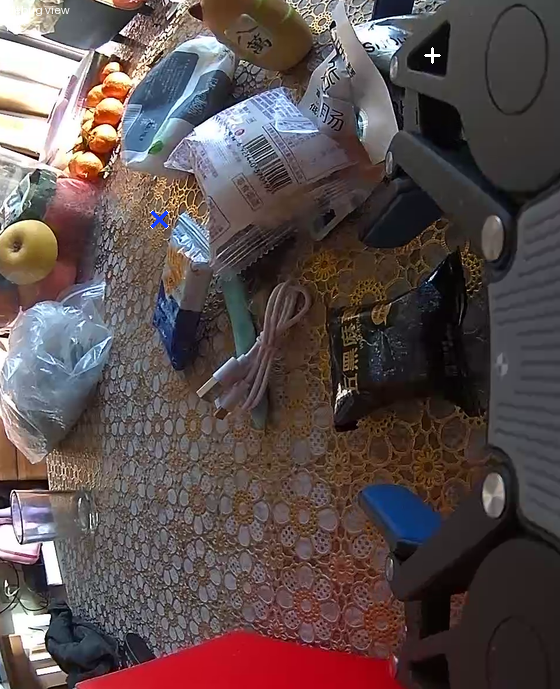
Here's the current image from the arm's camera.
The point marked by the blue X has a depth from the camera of 338mm.
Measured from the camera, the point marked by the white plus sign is 72mm away.
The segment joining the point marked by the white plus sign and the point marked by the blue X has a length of 299mm.
